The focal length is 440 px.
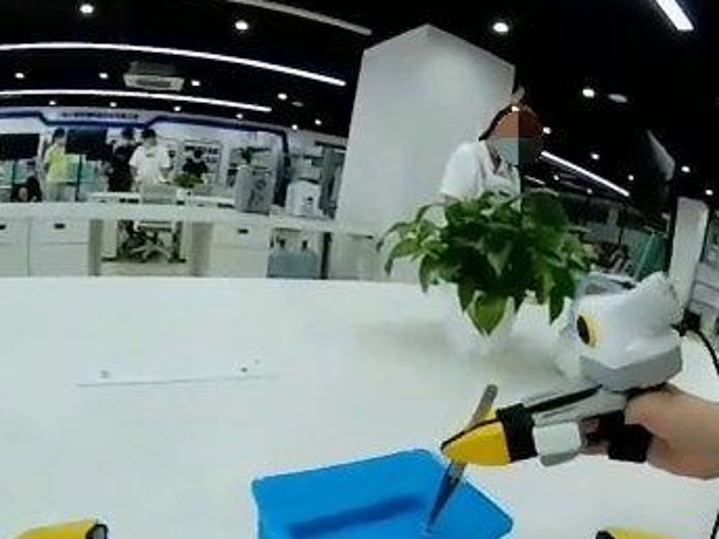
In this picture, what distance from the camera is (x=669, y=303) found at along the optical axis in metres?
0.235

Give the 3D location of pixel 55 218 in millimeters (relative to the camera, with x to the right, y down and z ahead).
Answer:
(-1735, -343, 2082)

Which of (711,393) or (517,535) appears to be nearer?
(517,535)

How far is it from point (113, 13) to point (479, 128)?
12.075 ft

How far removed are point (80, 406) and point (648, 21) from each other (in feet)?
11.335

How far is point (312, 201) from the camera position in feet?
11.456

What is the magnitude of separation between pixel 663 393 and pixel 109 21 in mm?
5091

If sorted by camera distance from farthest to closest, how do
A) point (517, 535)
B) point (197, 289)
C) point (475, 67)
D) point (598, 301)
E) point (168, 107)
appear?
point (168, 107), point (475, 67), point (197, 289), point (517, 535), point (598, 301)

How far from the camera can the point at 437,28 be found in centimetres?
304.5

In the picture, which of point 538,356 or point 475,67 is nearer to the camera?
point 538,356

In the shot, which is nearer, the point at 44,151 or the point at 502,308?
the point at 502,308

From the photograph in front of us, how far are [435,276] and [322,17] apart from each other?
353.4 cm

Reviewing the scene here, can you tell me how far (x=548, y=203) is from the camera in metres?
0.759

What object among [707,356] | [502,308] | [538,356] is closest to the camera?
[502,308]

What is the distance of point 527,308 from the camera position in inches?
52.54

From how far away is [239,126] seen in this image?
5.557 meters

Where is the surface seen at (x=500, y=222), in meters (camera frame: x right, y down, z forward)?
(0.245, -0.085, 0.737)

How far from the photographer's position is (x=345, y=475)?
324 millimetres

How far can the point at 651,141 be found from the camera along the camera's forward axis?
1.644 m

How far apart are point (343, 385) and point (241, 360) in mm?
158

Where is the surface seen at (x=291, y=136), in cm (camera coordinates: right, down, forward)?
(-89.1, -177.7, 563.1)

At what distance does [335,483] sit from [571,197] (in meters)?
5.489

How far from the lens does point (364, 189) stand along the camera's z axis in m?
3.551
